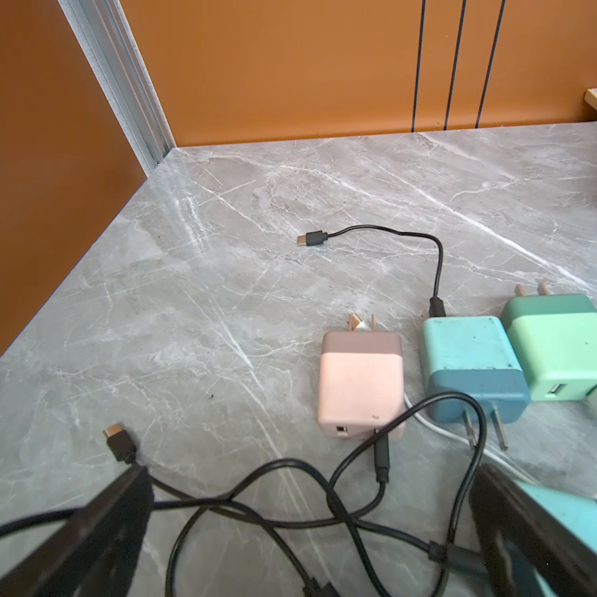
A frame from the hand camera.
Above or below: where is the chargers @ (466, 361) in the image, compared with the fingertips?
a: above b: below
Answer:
a
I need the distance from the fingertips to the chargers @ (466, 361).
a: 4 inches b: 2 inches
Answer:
a
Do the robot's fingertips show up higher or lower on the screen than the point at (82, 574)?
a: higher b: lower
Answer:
a
